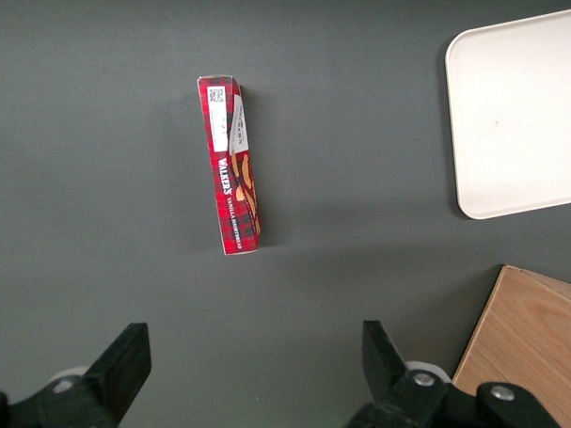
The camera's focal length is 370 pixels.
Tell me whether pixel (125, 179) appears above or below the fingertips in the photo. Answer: Above.
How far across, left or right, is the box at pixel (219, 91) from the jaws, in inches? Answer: 2.2 inches to the left.
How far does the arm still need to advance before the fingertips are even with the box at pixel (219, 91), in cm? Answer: 27.7 centimetres.
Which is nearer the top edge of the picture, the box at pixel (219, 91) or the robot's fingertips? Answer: The box at pixel (219, 91).
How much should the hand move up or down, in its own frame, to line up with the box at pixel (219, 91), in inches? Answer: 5.5 inches up.
